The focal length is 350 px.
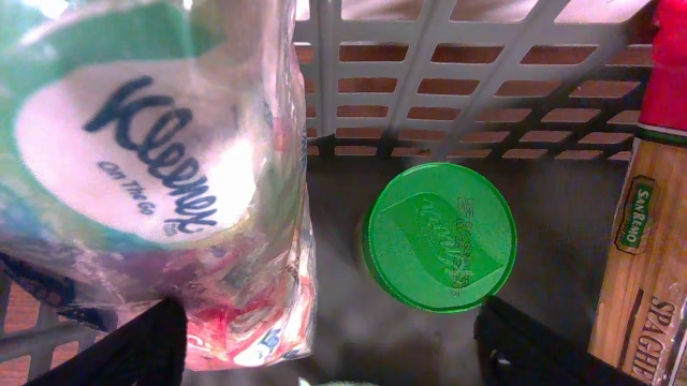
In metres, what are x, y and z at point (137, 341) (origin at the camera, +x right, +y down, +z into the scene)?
(-0.042, 0.030, 0.069)

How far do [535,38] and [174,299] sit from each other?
148mm

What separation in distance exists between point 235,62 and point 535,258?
0.781 ft

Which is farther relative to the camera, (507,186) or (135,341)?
(507,186)

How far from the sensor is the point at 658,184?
131 millimetres

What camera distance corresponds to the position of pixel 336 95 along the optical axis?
0.16m

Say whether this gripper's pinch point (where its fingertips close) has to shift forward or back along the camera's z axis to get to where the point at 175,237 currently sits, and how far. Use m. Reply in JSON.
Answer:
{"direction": "back", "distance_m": 0.021}

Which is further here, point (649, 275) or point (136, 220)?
point (649, 275)

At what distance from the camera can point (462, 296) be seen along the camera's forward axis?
0.14 metres

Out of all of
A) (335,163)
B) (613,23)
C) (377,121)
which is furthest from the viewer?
(335,163)

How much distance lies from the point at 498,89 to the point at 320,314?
0.543 ft

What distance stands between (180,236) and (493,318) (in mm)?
78

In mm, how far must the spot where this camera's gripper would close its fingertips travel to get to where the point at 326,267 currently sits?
135

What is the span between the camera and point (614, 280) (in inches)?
5.86

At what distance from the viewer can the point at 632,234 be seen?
14.1 centimetres

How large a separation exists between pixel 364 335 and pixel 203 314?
141 mm

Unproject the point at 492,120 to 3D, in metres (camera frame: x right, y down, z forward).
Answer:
(0.080, -0.040, 0.188)

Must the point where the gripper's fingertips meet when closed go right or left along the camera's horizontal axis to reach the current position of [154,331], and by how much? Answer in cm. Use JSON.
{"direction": "left", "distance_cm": 4.1}

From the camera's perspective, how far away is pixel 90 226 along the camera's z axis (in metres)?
0.07

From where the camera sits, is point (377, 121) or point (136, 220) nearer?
point (136, 220)

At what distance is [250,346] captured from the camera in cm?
12.5

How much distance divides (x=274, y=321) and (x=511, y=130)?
0.16m

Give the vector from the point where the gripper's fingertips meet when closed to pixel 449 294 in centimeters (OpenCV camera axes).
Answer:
(4.4, 0.7, 4.8)

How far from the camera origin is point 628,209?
141 mm

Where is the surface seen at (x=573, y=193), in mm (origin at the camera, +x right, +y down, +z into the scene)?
(161, 0, 243)

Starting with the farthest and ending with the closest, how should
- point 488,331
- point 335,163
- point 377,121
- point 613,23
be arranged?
point 335,163, point 377,121, point 613,23, point 488,331

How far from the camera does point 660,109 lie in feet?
0.42
